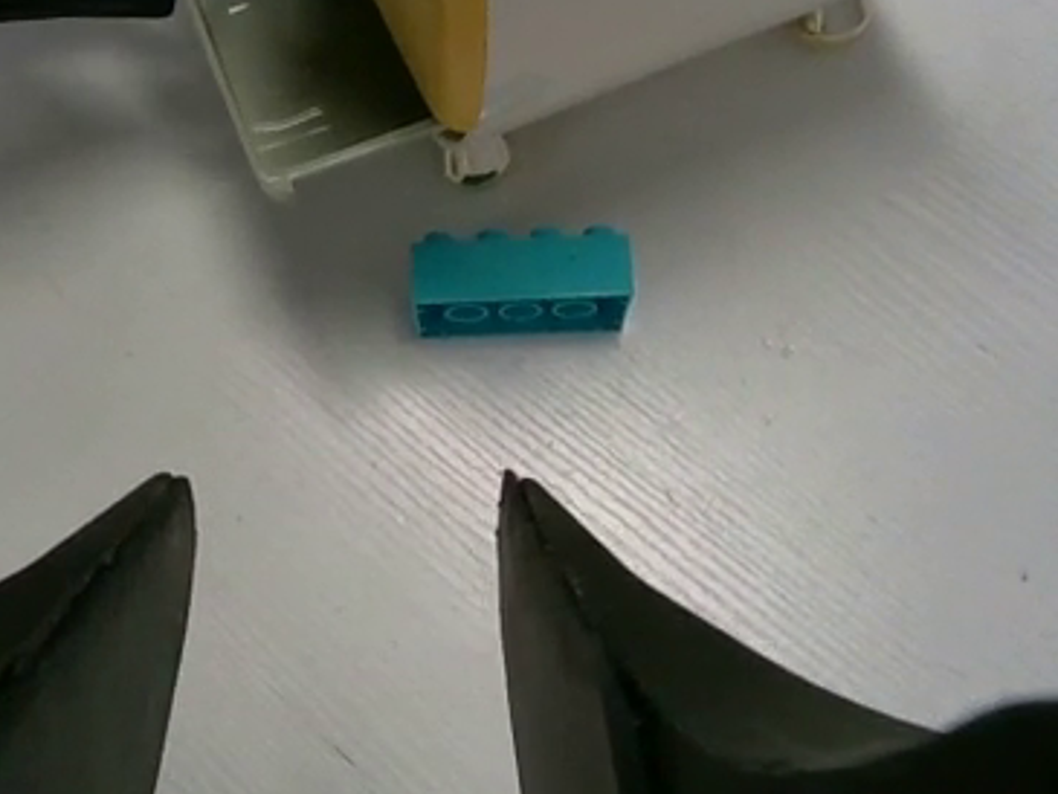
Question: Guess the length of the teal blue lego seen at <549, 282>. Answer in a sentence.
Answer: The real-world length of the teal blue lego seen at <549, 282> comes to approximately 6.3 cm.

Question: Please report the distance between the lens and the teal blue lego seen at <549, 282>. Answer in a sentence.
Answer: The photo places the teal blue lego seen at <549, 282> at a depth of 32.6 cm.

